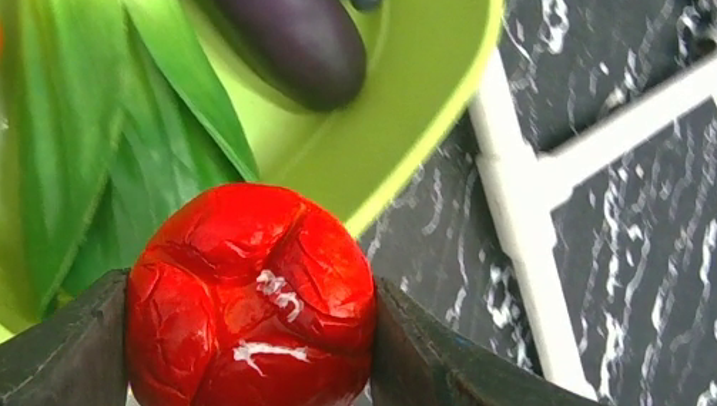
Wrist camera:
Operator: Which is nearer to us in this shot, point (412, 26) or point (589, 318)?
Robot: Should be point (412, 26).
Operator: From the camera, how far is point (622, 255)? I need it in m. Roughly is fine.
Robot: About 0.51 metres from the camera.
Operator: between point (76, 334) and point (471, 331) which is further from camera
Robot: Point (471, 331) is the more distant one.
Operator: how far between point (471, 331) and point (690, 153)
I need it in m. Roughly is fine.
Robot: Roughly 0.27 metres.
